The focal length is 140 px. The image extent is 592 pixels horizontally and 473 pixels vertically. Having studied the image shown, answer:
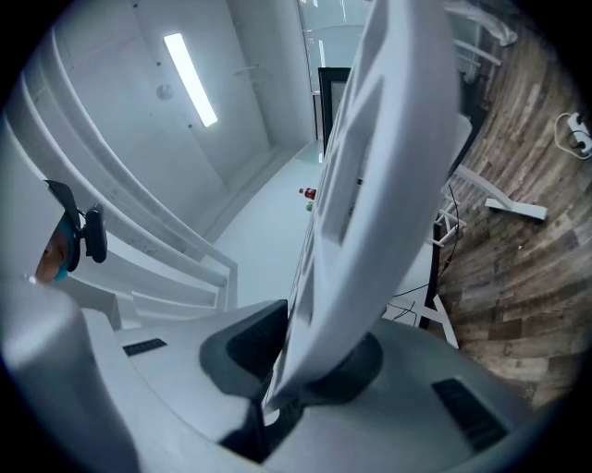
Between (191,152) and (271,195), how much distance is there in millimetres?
1520

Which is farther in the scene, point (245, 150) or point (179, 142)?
point (245, 150)

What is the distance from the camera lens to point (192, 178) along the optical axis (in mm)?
1928

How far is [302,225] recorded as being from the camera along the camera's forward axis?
1880mm

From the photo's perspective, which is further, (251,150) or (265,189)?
(251,150)

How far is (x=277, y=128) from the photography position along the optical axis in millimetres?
2649

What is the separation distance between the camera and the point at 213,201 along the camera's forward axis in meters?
2.423

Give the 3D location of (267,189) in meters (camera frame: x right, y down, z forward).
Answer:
(-0.505, -0.786, 2.292)

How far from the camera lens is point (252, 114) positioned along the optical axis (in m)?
2.338

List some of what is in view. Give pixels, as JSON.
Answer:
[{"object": "shelf", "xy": [388, 158]}]

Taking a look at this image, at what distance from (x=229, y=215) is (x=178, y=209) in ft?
2.838

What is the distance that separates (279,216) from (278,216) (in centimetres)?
1.4

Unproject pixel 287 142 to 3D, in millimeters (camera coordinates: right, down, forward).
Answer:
(-238, -2186, 2915)

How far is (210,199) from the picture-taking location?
2423 mm

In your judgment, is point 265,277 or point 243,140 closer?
point 265,277

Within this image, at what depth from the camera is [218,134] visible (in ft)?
6.653

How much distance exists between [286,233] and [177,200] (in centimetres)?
183.0

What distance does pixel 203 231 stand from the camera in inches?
84.61
